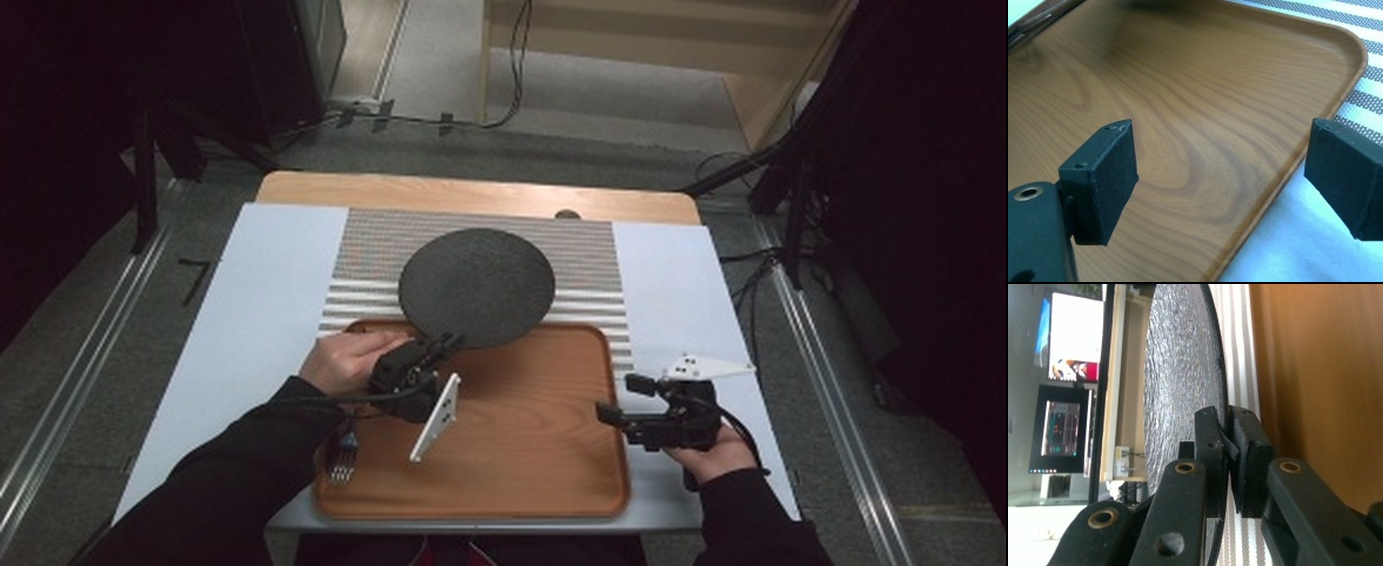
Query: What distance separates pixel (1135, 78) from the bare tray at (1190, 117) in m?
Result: 0.072 meters
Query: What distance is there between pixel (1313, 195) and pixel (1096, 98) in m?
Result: 0.180 meters
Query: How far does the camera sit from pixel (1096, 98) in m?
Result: 0.217 meters
